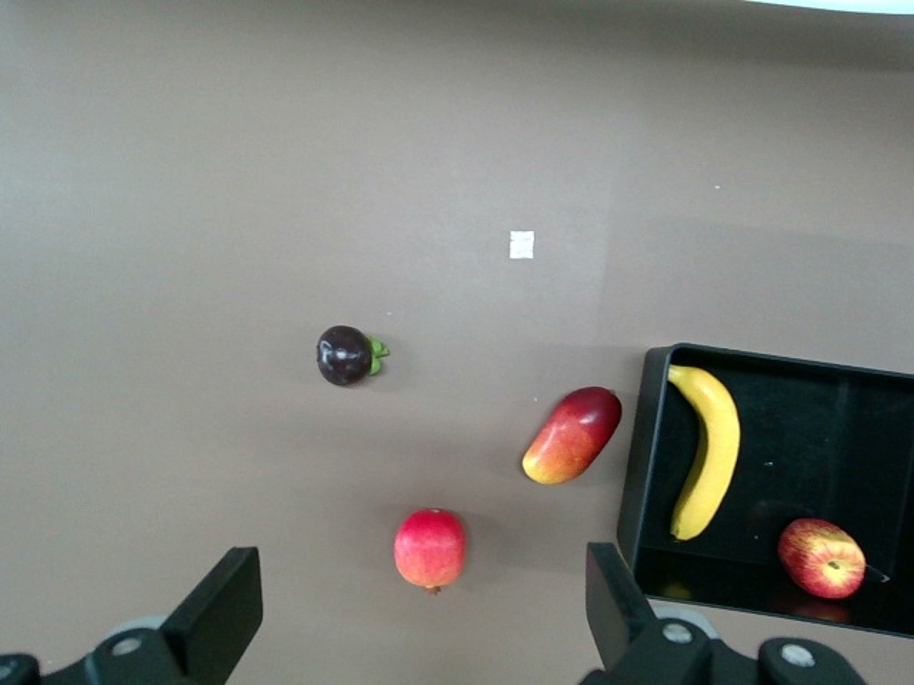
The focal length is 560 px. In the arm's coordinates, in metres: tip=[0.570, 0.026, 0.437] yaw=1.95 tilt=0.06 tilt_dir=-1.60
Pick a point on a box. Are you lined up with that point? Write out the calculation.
Box: pixel (646, 444)
Going straight down, the gripper lands at: (474, 379)
Gap right in the picture ≈ 0.166 m
Gap up in the picture ≈ -0.059 m
Picture right, in the arm's axes = (cos(yaw), sin(yaw)) = (cos(1.95), sin(1.95)) = (-0.370, 0.929)
Picture up, in the arm's axes = (-sin(yaw), cos(yaw)) = (-0.929, -0.370)
Move = gap right × picture right + gap up × picture up = 0.166 × (-0.370, 0.929) + (-0.059) × (-0.929, -0.370) = (-0.007, 0.176) m
New position = tip + move = (0.570, 0.026) + (-0.007, 0.176) = (0.563, 0.202) m
Distance to move = √((-0.007)² + 0.176²) = 0.176 m
Lined up (within 0.02 m)? 0.176 ≥ 0.02, so no
